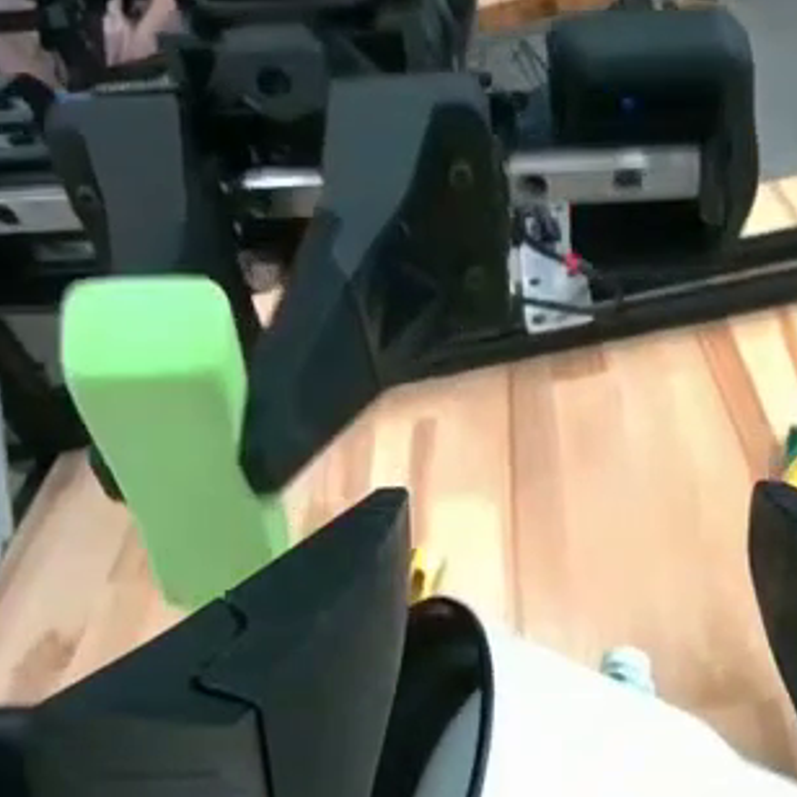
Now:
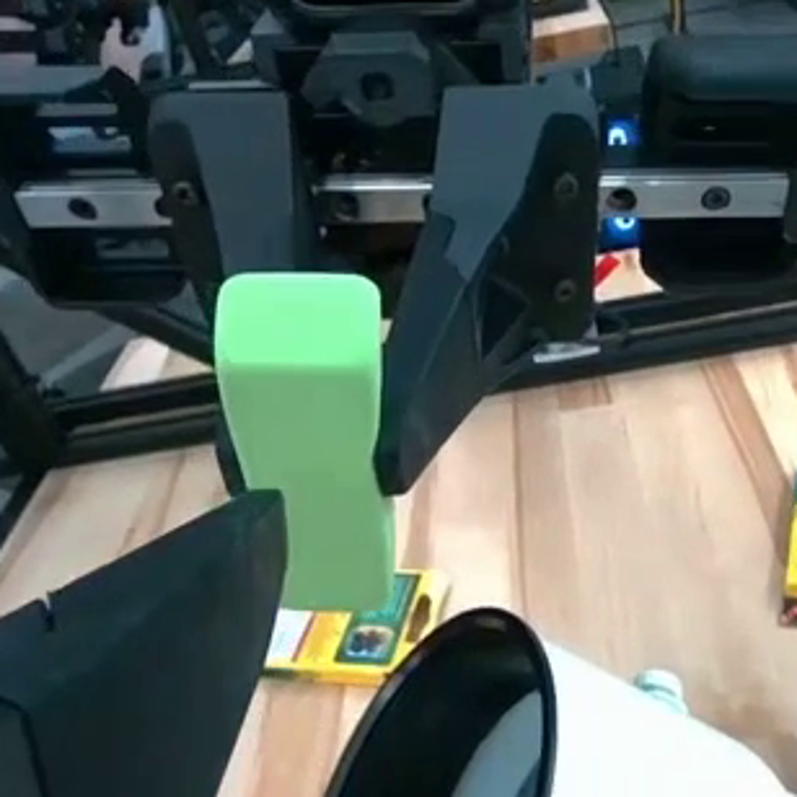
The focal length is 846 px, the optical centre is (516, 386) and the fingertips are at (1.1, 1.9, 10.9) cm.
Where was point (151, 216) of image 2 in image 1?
[70, 219]
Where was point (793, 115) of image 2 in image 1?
[699, 90]
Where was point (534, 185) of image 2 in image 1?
[425, 177]
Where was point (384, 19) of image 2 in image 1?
[280, 13]
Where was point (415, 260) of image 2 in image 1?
[298, 258]
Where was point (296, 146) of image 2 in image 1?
[190, 146]
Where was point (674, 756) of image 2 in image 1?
[626, 737]
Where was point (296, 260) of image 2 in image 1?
[186, 260]
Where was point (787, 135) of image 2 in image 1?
[696, 112]
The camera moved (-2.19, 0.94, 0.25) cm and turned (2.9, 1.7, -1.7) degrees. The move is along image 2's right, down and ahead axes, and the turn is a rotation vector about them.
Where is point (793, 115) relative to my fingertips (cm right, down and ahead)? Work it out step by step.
Match in image 1: (699, 90)
Lens distortion: small
Corrected for the turn = (699, 90) rotated by (-2.9, -1.7, 1.7) degrees = (678, 144)
Disparity in x = 678 - 793 = -115 px
Pixels from centre = 678 - 516 = 162 px
Depth = (focal length · move right - pixels from centre · move ahead) / disparity = (846 · (-2.19) - 162 · 0.25) / (-115) = (-1852.74 - 40.5) / (-115) = -1893.24 / (-115) = 16.5 cm
Right of the camera = (x - centre x) · depth / focal length = (793 - 516) · 16.5 / 846 = 5.4 cm
Down from the camera = (y - centre y) · depth / focal length = (115 - 386) · 16.5 / 846 = -5.3 cm
From the fingertips = (right, down, depth) - fingertips = (5.4, -5.3, 16.5) - (1.1, 1.9, 10.9) = (4.3, -7.2, 5.6) cm
Is that point where the fingertips would close? no
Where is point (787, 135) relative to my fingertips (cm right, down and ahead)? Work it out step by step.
Match in image 1: (696, 112)
Lens distortion: small
Corrected for the turn = (696, 112) rotated by (-2.9, -1.7, 1.7) degrees = (675, 165)
Disparity in x = 675 - 787 = -112 px
Pixels from centre = 675 - 516 = 159 px
Depth = (focal length · move right - pixels from centre · move ahead) / disparity = (846 · (-2.19) - 159 · 0.25) / (-112) = (-1852.74 - 39.75) / (-112) = -1892.49 / (-112) = 16.9 cm
Right of the camera = (x - centre x) · depth / focal length = (787 - 516) · 16.9 / 846 = 5.4 cm
Down from the camera = (y - centre y) · depth / focal length = (135 - 386) · 16.9 / 846 = -5.0 cm
From the fingertips = (right, down, depth) - fingertips = (5.4, -5.0, 16.9) - (1.1, 1.9, 10.9) = (4.3, -6.9, 6.0) cm
Is that point where the fingertips would close? no
